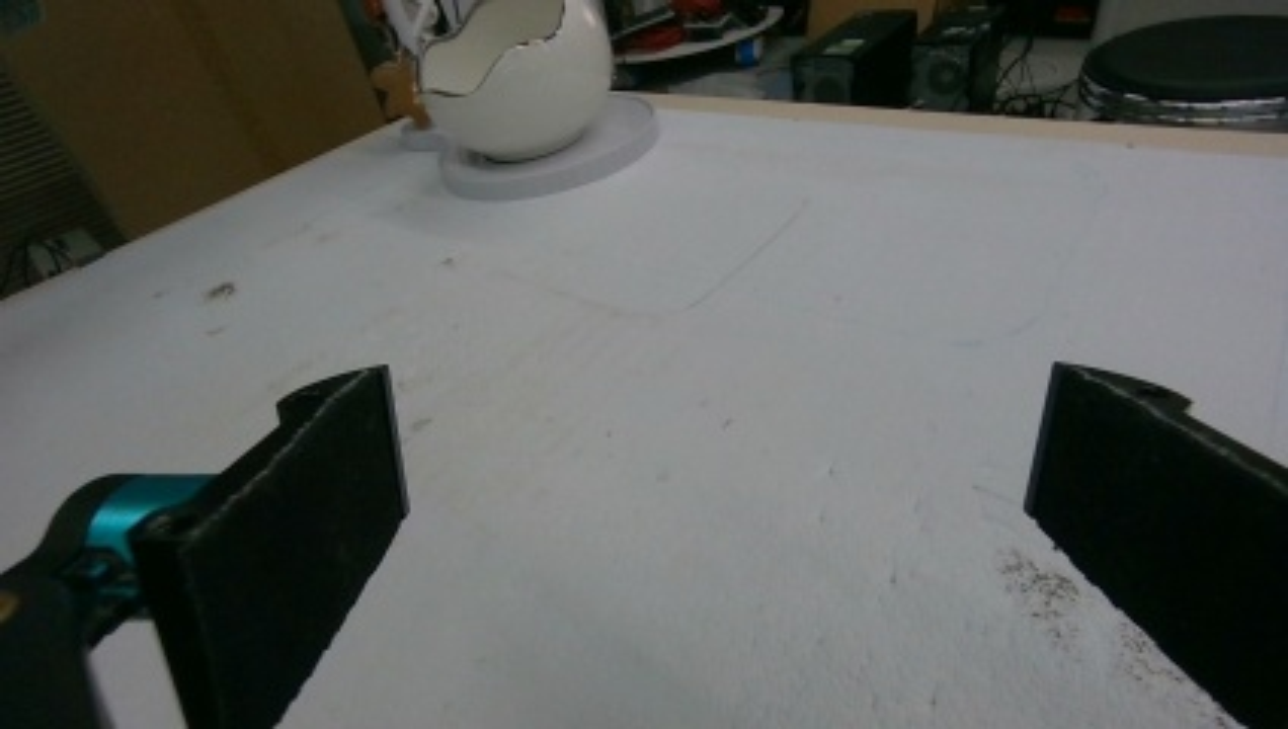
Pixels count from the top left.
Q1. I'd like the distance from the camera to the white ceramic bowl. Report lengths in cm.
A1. That's 40.3 centimeters.

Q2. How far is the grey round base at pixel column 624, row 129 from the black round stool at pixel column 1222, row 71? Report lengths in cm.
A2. The distance is about 87.7 centimeters.

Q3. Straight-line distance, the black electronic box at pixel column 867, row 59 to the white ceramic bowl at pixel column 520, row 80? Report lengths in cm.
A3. Straight line: 139.7 centimeters.

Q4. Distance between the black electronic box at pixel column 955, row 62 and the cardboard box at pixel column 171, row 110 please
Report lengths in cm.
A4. About 186.7 centimeters apart.

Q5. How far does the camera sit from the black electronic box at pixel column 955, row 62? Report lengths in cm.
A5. 153.2 centimeters, roughly.

